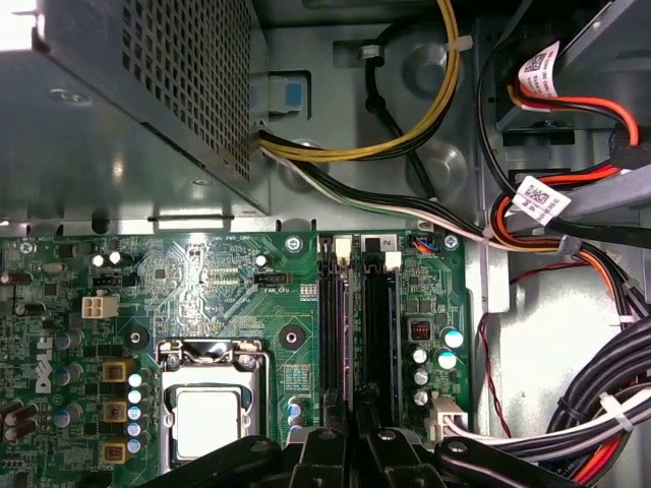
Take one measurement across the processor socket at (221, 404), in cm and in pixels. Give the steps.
Actual size ≈ 4.9 cm
Endpoints: (161, 406), (268, 403)
Apparent size = √((268 − 161)² + (406 − 403)²) = 107 px
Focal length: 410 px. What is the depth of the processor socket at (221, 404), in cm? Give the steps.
Depth = focal length × actual size / apparent size = 410 × 4.9 / 107 = 18.8 cm
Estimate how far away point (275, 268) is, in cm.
19.0
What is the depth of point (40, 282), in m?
0.197
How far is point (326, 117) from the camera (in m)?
0.205
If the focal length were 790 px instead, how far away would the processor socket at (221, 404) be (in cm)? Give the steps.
Depth = focal length × actual size / apparent size = 790 × 4.9 / 107 = 36.2 cm
